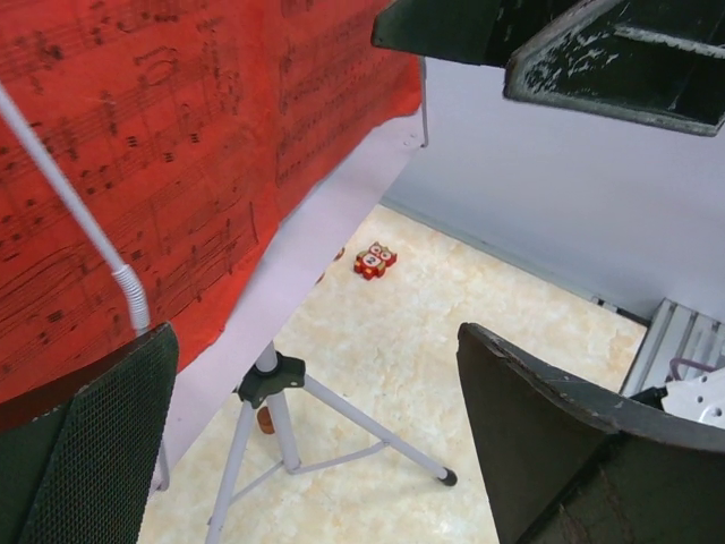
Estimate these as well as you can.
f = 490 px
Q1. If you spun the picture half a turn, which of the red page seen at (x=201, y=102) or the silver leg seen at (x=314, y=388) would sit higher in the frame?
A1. the silver leg

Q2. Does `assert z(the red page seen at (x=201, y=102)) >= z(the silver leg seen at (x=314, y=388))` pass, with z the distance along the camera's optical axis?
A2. no

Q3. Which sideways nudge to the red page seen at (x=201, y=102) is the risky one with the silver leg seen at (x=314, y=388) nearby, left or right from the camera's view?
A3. right

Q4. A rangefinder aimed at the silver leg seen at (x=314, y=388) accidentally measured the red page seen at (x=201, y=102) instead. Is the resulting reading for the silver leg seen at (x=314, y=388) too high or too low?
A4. too low

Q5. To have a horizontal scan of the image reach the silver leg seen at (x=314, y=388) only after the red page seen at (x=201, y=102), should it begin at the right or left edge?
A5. left

